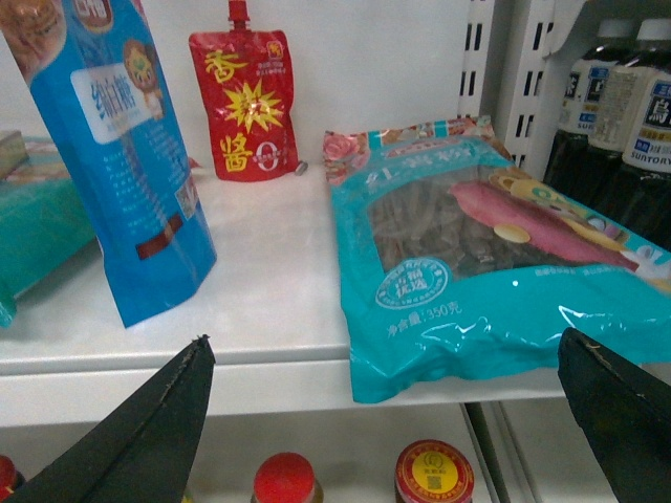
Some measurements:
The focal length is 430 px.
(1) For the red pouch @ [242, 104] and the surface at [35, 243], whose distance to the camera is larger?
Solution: red pouch @ [242, 104]
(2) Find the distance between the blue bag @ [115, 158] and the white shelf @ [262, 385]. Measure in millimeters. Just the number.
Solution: 143
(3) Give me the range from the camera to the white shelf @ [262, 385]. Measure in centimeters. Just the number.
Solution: 23.7
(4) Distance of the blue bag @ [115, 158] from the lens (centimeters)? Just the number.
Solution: 21.5
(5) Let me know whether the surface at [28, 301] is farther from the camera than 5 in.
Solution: yes
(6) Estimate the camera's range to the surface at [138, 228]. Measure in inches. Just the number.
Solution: 9.1
